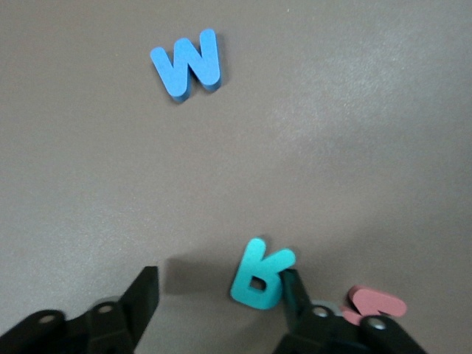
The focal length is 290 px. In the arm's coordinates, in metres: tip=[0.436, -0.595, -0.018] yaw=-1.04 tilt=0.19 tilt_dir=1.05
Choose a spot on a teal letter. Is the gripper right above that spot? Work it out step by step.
Teal letter: pixel (259, 274)
Going straight down, the gripper lands at: (220, 288)
Gap right in the picture ≈ 0.023 m
Gap up in the picture ≈ 0.012 m
Picture right, in the arm's axes = (cos(yaw), sin(yaw)) = (cos(-1.04), sin(-1.04)) = (0.506, -0.862)
Picture up, in the arm's axes = (-sin(yaw), cos(yaw)) = (0.862, 0.506)
Move = gap right × picture right + gap up × picture up = 0.023 × (0.506, -0.862) + 0.012 × (0.862, 0.506) = (0.022, -0.014) m
Target = tip + move = (0.436, -0.595) + (0.022, -0.014) = (0.458, -0.609) m
Length of the move = √(0.022² + (-0.014)²) = 0.026 m
Lined up (within 0.02 m)? 0.026 ≥ 0.02, so no
